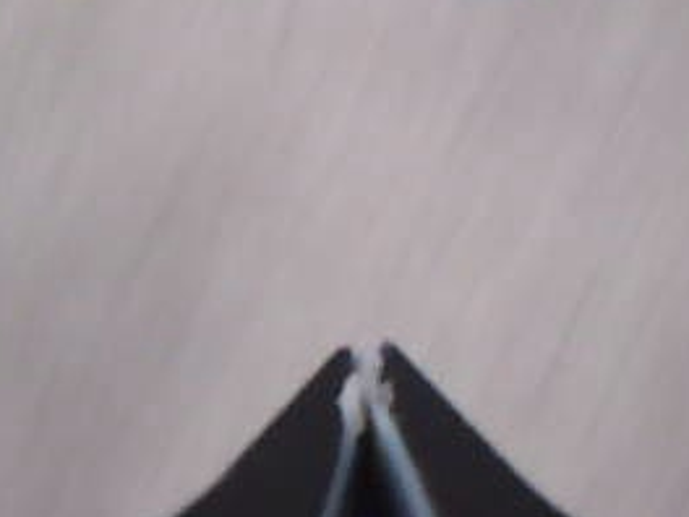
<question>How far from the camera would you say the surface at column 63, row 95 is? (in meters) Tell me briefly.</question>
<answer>It's 0.341 m away.</answer>
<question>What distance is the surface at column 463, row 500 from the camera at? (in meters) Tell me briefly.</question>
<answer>Somewhere near 0.088 m.</answer>
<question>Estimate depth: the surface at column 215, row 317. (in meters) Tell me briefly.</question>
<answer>Around 0.309 m.</answer>
